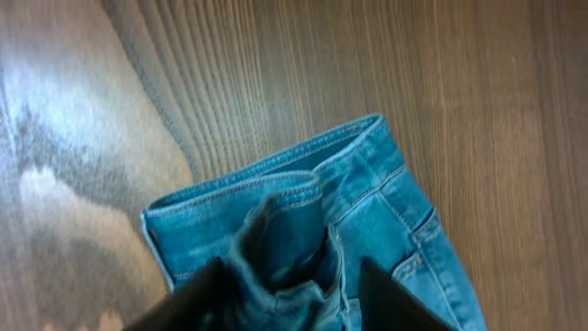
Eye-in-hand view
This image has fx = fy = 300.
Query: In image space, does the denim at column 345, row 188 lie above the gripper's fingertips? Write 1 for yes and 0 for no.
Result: 1
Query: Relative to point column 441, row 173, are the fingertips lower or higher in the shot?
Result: lower
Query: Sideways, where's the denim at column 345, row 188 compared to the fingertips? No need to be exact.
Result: right by 3 centimeters
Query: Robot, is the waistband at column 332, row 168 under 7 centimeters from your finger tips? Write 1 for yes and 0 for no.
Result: 0
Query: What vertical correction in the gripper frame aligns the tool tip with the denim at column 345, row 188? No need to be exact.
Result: down by 3 centimeters
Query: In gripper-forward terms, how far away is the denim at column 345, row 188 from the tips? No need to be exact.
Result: 10 centimeters
